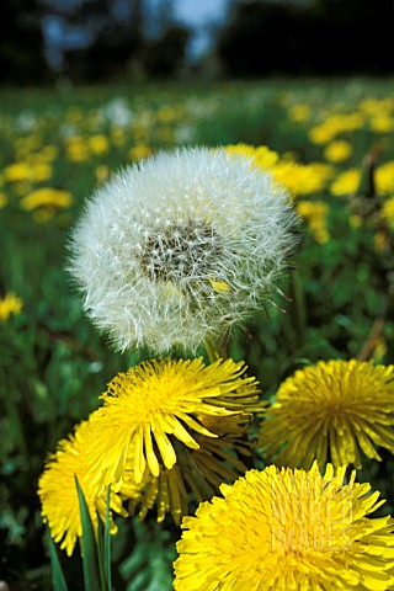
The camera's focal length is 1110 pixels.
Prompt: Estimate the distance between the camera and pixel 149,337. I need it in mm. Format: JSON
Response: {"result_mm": 241}

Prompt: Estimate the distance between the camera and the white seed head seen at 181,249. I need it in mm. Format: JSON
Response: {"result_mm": 238}

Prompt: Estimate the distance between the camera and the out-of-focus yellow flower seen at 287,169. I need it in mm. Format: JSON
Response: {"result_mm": 338}

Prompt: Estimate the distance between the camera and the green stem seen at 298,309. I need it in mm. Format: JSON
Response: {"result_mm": 335}

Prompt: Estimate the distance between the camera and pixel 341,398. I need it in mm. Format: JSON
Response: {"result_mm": 247}

